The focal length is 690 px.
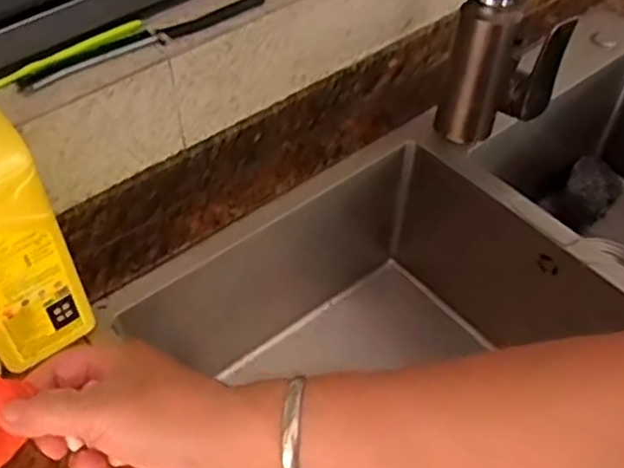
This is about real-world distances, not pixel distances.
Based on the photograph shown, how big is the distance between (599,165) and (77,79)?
73.7cm

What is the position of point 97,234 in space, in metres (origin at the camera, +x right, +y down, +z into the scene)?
(-0.209, 0.000, 0.653)

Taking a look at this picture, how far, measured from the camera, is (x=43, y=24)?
0.590 meters

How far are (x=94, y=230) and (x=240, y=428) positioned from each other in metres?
0.363

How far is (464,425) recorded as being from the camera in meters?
0.324

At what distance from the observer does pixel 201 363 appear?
787mm

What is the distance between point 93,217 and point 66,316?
0.114m

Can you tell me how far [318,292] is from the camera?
891mm

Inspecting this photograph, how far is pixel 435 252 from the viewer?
842 millimetres

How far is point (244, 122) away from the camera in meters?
0.697

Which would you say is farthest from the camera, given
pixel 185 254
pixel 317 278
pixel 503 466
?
pixel 317 278

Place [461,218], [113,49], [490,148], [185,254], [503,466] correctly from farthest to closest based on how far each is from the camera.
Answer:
[490,148]
[461,218]
[185,254]
[113,49]
[503,466]

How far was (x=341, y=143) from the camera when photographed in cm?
77.2

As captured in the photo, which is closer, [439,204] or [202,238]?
[202,238]

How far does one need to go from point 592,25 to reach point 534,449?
736 millimetres

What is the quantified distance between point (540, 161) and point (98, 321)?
2.229 ft

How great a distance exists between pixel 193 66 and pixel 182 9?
7.4 centimetres

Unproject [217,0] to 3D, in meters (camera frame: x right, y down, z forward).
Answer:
(-0.090, -0.223, 0.647)

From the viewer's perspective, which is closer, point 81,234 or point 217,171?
point 81,234

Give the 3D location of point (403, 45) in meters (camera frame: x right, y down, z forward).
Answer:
(0.105, -0.218, 0.801)

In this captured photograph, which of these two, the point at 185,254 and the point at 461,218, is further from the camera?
the point at 461,218

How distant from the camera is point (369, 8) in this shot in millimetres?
718

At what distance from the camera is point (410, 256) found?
893mm
